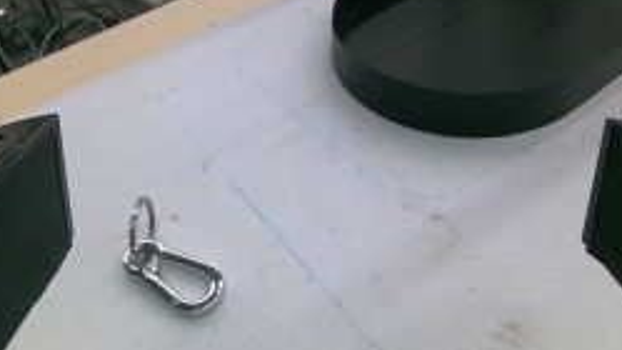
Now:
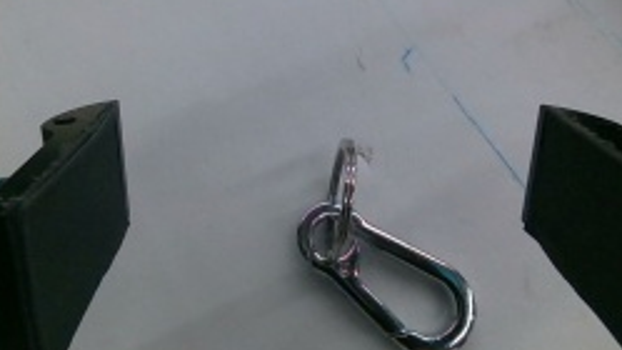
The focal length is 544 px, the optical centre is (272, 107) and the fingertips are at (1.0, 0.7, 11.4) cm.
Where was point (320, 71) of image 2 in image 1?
[155, 180]
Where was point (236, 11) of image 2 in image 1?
[110, 156]
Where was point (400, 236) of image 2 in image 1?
[184, 252]
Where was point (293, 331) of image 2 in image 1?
[118, 314]
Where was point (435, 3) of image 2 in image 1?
[226, 136]
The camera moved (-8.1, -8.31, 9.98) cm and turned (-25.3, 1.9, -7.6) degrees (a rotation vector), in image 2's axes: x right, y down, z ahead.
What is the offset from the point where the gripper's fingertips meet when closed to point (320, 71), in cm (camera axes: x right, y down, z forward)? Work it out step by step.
Match in image 1: (155, 180)
Lens distortion: small
Without the rotation = (155, 180) rotated by (25.3, -1.9, 7.6) degrees = (137, -85)
Parallax in x = 137 - 320 = -183 px
Pixels from centre = 137 - 272 = -135 px
Depth = (focal length * move right - pixels from centre * move ahead) / parallax = (544 * (-8.1) - (-135) * 9.98) / (-183) = (-4406.4 - (-1347.3)) / (-183) = -3059.1 / (-183) = 16.7 cm
Right of the camera = (x - centre x) * depth / focal length = (320 - 272) * 16.7 / 544 = 1.5 cm
Down from the camera = (y - centre y) * depth / focal length = (71 - 107) * 16.7 / 544 = -1.1 cm
Offset = (right, down, depth) - fingertips = (1.5, -1.1, 16.7) - (1.0, 0.7, 11.4) = (0.5, -1.8, 5.3) cm
Would closing now pinch that exact spot? no
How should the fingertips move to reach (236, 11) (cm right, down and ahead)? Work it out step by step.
Match in image 1: (110, 156)
Lens distortion: small
Without the rotation = (110, 156) rotated by (25.3, -1.9, 7.6) degrees = (89, -119)
Parallax in x = 89 - 236 = -147 px
Pixels from centre = 89 - 272 = -183 px
Depth = (focal length * move right - pixels from centre * move ahead) / parallax = (544 * (-8.1) - (-183) * 9.98) / (-147) = (-4406.4 - (-1826.34)) / (-147) = -2580.06 / (-147) = 17.6 cm
Right of the camera = (x - centre x) * depth / focal length = (236 - 272) * 17.6 / 544 = -1.2 cm
Down from the camera = (y - centre y) * depth / focal length = (11 - 107) * 17.6 / 544 = -3.1 cm
Offset = (right, down, depth) - fingertips = (-1.2, -3.1, 17.6) - (1.0, 0.7, 11.4) = (-2.2, -3.8, 6.2) cm
Would closing now pinch that exact spot? no
